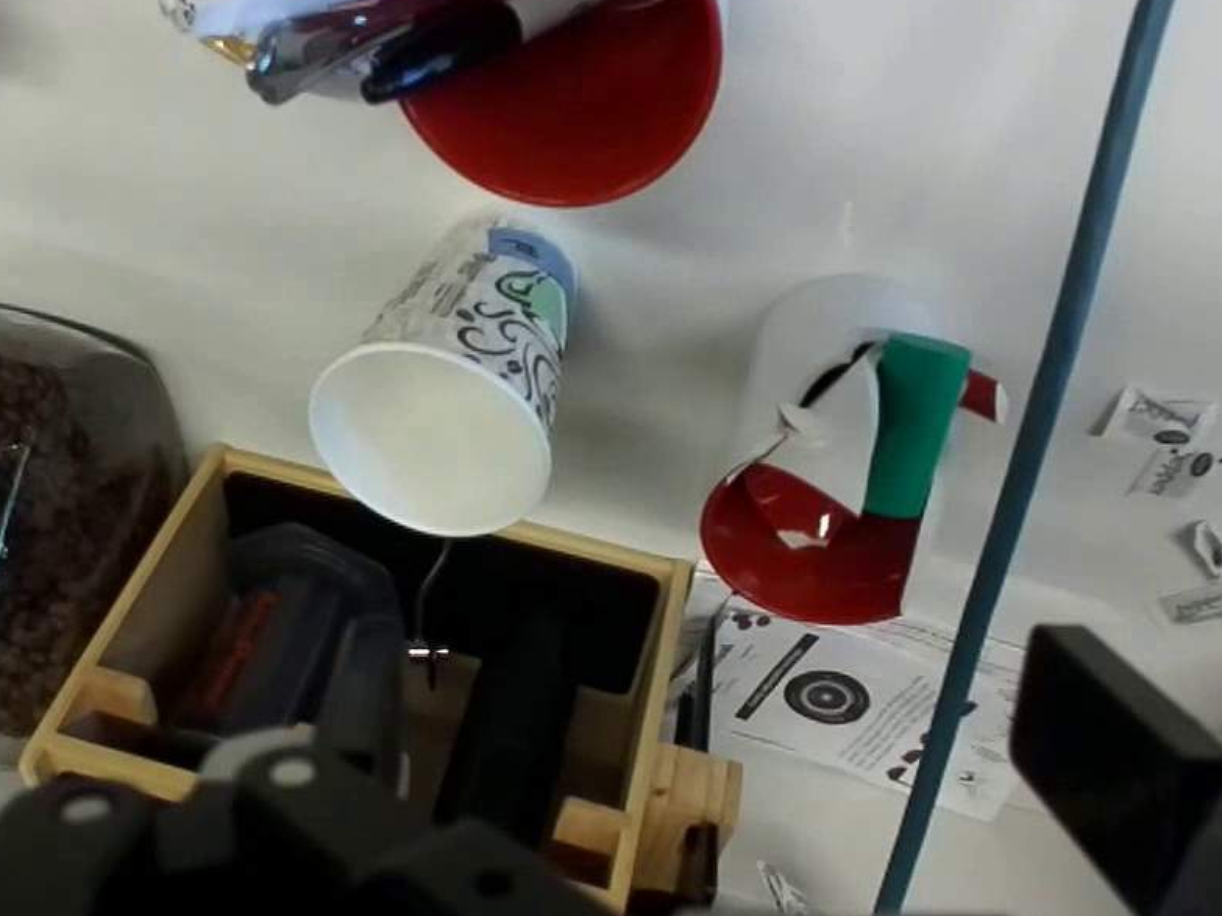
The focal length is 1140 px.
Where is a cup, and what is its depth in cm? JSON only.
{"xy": [437, 395], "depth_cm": 39.5}
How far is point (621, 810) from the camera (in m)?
0.463
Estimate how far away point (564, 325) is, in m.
0.445
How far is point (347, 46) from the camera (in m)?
0.281
